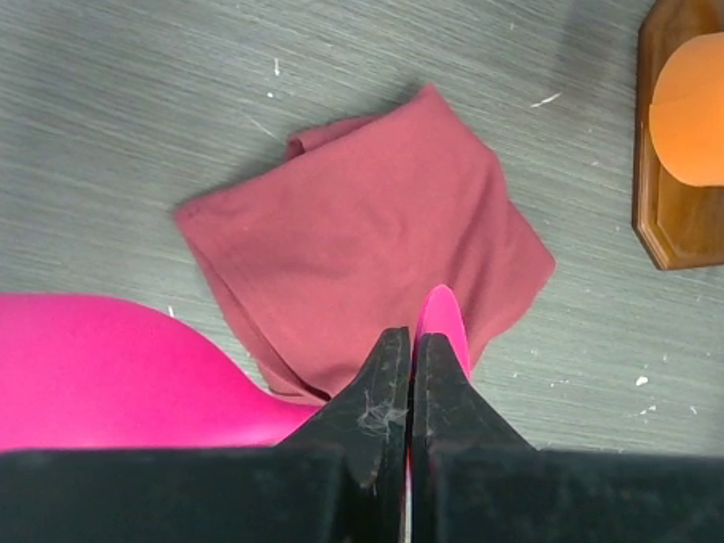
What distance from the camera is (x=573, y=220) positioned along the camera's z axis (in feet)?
1.48

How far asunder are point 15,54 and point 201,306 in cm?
17.5

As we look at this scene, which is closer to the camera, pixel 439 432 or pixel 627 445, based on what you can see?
pixel 439 432

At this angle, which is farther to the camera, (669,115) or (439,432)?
(669,115)

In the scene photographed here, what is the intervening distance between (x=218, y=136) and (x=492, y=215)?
17.9cm

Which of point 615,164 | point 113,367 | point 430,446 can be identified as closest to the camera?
point 430,446

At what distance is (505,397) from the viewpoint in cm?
46.6

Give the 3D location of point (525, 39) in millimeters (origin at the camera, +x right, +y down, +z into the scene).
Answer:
(113, -160, 418)

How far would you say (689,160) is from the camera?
31.3 centimetres

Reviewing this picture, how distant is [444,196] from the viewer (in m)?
0.40

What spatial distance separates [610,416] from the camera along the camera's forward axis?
0.49 meters

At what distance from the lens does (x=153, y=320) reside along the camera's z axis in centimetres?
18.7

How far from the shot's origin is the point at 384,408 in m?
0.10

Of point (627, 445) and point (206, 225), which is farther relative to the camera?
point (627, 445)

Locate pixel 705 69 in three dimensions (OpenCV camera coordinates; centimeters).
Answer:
(17.1, -10.1, 29.4)

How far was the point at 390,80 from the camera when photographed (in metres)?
0.41

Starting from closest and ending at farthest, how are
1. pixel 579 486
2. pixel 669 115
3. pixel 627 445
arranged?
pixel 579 486
pixel 669 115
pixel 627 445

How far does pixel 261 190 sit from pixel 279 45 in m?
0.09

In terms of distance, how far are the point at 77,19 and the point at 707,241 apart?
1.500ft

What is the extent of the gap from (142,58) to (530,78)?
0.820 feet

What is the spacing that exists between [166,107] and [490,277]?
0.23m

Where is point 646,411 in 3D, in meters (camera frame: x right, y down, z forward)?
(0.237, 0.117, 0.498)

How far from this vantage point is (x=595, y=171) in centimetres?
44.8
